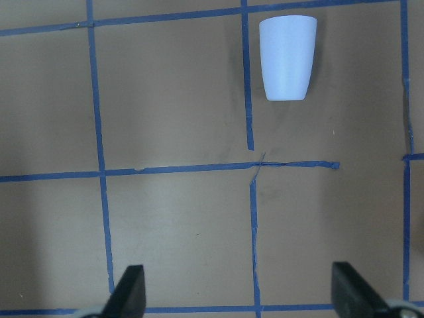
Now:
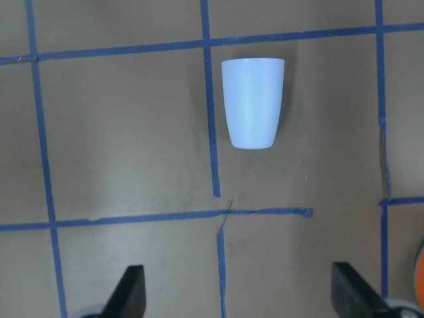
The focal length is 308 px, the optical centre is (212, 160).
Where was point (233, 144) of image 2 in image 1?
[268, 97]
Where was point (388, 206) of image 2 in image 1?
[411, 161]
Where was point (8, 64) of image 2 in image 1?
[68, 29]
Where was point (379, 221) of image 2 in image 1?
[402, 175]
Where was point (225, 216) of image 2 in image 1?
[258, 167]
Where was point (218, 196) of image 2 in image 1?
[252, 149]
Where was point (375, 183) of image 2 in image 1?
[398, 139]
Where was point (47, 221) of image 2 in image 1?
[97, 170]
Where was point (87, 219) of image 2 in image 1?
[132, 169]
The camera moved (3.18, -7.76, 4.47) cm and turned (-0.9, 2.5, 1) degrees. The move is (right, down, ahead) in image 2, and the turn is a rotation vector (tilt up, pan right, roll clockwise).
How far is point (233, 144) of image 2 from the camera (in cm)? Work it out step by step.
Match in image 1: (268, 97)
Lens distortion: small
Corrected for the turn = (268, 97) rotated by (0.9, -2.5, -1) degrees = (253, 92)
Shift in y = 92 - 144 = -52 px
Pixels from centre = 92 - 160 = -68 px
Depth = (focal length · move down - pixels from centre · move ahead) / shift = (308 · (-7.76) - (-68) · 4.47) / (-52) = (-2390.08 - (-303.96)) / (-52) = -2086.12 / (-52) = 40.1 cm
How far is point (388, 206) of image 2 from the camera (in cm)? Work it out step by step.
Match in image 1: (411, 161)
Lens distortion: small
Corrected for the turn = (411, 161) rotated by (0.9, -2.5, -1) degrees = (392, 153)
Shift in y = 153 - 206 = -53 px
Pixels from centre = 153 - 160 = -7 px
Depth = (focal length · move down - pixels from centre · move ahead) / shift = (308 · (-7.76) - (-7) · 4.47) / (-53) = (-2390.08 - (-31.29)) / (-53) = -2358.79 / (-53) = 44.5 cm
